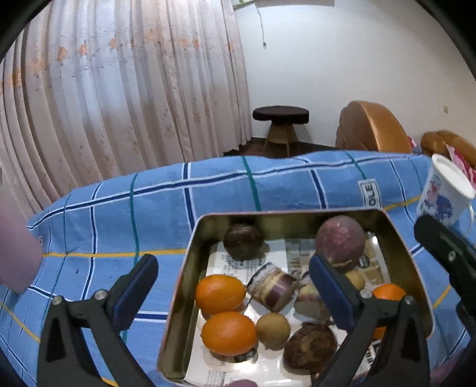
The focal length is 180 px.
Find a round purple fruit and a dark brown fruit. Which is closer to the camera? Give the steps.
Round purple fruit: pixel (340, 240), depth ≈ 13.4 cm
Dark brown fruit: pixel (243, 246), depth ≈ 16.5 cm
Compare the depths: 13.4 < 16.5
Closer to the camera: round purple fruit
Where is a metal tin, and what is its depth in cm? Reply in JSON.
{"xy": [181, 277], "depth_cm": 12.3}
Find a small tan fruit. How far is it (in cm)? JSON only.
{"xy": [273, 330], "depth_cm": 10.3}
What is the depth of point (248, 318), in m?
0.110
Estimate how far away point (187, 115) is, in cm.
127.4
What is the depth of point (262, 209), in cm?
20.0
